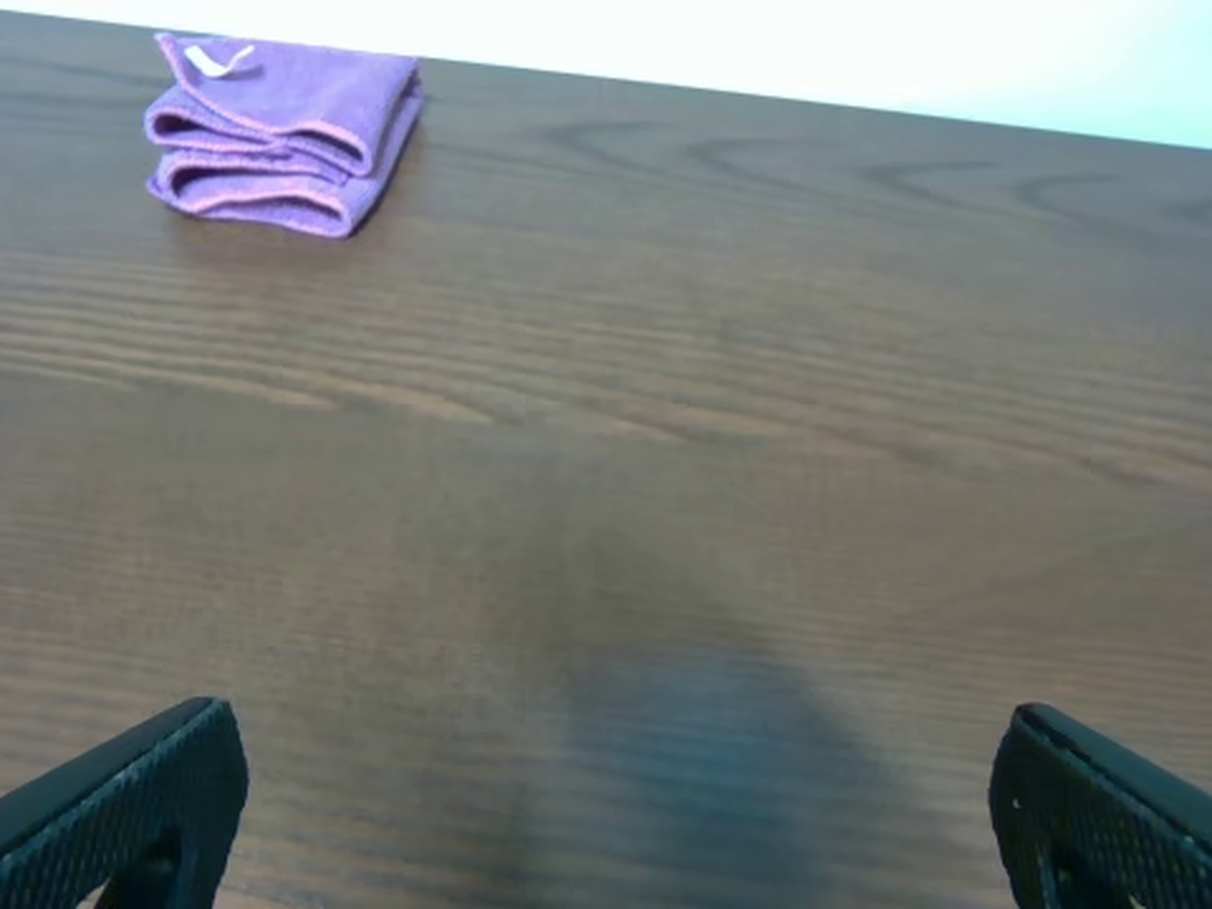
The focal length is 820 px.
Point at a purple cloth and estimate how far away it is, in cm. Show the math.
Location: (284, 135)
Opposite edges: (144, 120), (400, 150)
Apparent size = sqrt((400 - 144)^2 + (150 - 120)^2) = 258 px
Actual size: about 11.8 cm
Distance = focal length * actual size / apparent size = 820 * 11.8 / 258 = 37.5 cm
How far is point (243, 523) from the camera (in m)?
0.274
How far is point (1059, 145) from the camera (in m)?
0.560
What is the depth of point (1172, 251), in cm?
47.0
